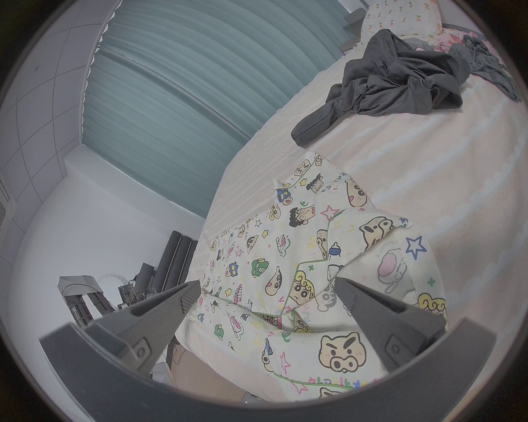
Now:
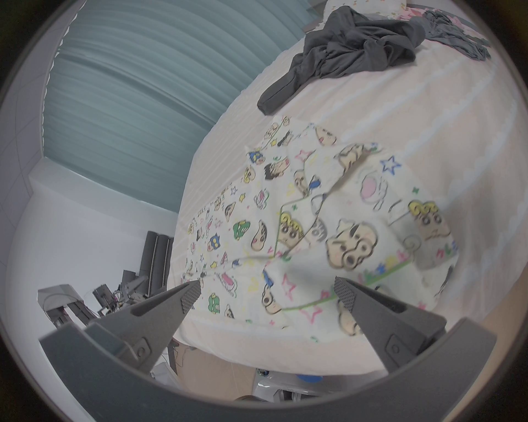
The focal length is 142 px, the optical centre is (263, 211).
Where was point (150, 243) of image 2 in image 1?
[172, 242]
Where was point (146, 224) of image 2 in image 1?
[172, 224]
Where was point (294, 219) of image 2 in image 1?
[308, 279]
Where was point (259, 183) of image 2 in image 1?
[283, 225]
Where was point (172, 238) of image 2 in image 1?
[194, 242]
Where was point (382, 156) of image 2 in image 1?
[410, 233]
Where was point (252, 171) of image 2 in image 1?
[278, 211]
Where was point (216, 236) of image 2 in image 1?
[235, 264]
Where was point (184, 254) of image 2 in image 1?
[203, 268]
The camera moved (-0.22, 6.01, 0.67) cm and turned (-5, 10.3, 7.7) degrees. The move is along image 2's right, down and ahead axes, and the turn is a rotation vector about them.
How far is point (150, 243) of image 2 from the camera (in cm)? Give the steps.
Same point in image 1: (172, 242)
Lens distortion: too large to triangulate
Estimated depth ~ 168.1 cm
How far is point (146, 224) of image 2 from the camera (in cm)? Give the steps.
Same point in image 1: (172, 224)
Lens distortion: too large to triangulate
Estimated depth ~ 176.5 cm
